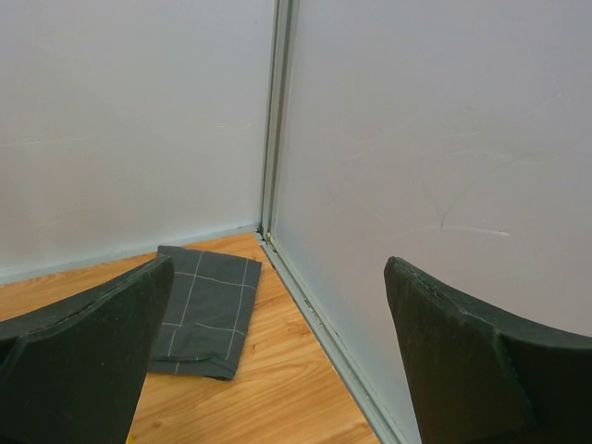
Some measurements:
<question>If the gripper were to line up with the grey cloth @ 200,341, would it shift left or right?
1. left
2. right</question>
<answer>1</answer>
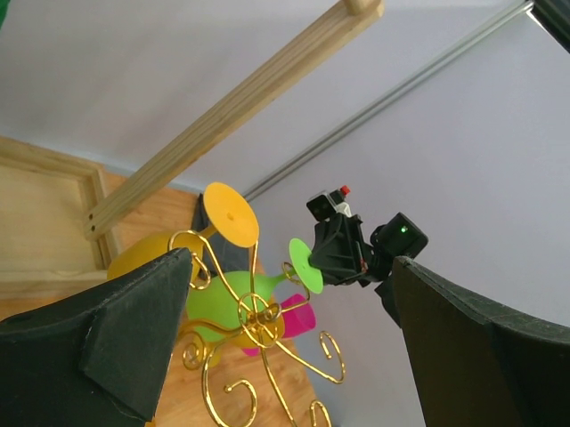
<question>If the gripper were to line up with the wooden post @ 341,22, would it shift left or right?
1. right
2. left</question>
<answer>1</answer>
